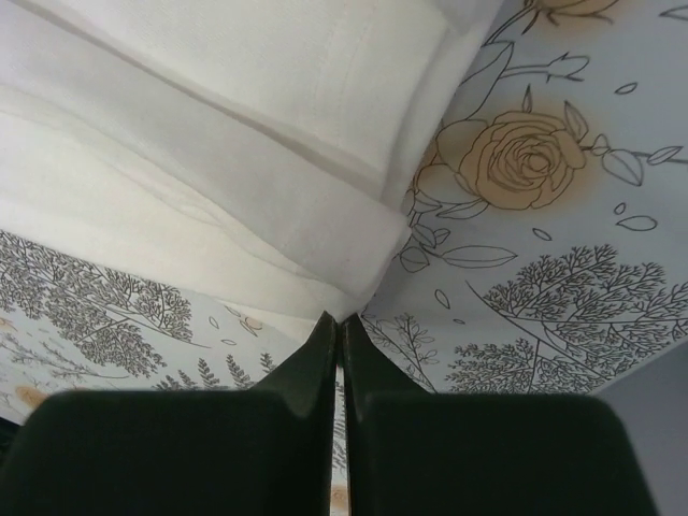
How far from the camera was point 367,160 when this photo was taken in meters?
0.107

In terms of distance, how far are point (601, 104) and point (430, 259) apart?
0.192 ft

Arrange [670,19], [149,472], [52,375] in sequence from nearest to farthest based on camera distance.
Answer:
[149,472] → [670,19] → [52,375]

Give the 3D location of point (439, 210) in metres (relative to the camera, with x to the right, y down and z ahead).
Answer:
(0.026, -0.015, 0.117)

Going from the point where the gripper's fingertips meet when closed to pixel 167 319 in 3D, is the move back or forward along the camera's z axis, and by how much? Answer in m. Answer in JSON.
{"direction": "forward", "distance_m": 0.036}

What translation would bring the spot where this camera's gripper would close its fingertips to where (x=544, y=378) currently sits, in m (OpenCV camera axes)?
(0.073, 0.022, 0.000)

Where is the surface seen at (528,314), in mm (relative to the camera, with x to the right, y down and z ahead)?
(58, 16, 133)

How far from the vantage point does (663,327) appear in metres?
0.123

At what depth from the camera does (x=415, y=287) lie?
5.40 inches

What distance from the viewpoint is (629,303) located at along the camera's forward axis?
0.121m

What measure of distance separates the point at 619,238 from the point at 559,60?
0.050 metres

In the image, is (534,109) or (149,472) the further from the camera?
(534,109)

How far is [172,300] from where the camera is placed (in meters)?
0.174

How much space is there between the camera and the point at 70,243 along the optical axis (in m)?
0.151

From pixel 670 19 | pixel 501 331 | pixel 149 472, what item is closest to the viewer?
pixel 149 472

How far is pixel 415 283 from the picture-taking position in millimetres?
136

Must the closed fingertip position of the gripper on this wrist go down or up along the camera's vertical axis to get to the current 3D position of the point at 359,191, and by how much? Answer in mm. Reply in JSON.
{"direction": "up", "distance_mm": 38}

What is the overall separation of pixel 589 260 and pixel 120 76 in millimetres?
134

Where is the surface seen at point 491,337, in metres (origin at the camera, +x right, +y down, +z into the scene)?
(0.050, 0.025, 0.143)

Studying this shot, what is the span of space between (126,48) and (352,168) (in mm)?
64

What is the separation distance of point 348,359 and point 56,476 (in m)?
0.070

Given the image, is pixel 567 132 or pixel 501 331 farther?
pixel 501 331

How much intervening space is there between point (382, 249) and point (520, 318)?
0.179 ft

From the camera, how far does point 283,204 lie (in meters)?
0.115

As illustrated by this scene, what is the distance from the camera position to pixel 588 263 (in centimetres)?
11.6

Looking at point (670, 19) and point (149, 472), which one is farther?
point (670, 19)

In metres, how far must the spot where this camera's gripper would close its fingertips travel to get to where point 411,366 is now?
0.037
